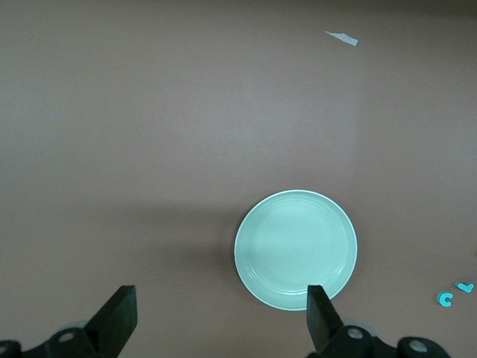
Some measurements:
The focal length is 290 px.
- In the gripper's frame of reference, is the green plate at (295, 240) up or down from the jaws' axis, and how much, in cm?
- down 6.2 cm
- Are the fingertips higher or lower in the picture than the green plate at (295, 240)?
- lower
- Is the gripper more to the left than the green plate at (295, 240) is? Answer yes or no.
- yes
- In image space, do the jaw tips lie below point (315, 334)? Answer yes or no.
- no
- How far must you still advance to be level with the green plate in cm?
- 31.1 cm
